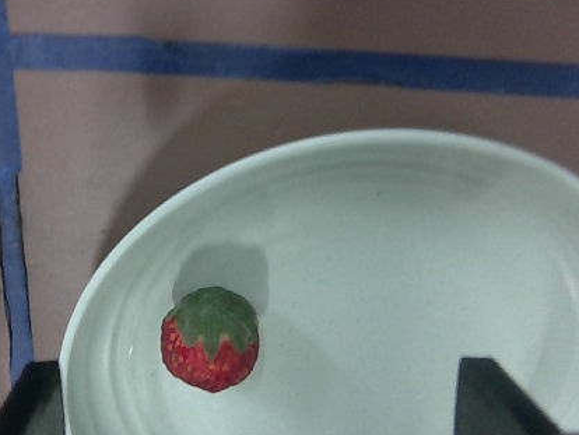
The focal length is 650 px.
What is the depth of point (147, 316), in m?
0.212
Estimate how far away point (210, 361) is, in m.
0.193
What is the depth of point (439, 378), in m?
0.227
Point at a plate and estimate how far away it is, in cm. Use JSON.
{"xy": [390, 255], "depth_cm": 20.4}
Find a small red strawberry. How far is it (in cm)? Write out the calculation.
Position in the image: (210, 332)
Edges: (209, 287), (209, 390)
Span in the image = 390 - 287 = 103 px
Physical span ≈ 3.2 cm
Distance = focal length * physical span / span in the image = 650 * 3.2 / 103 = 20.2 cm
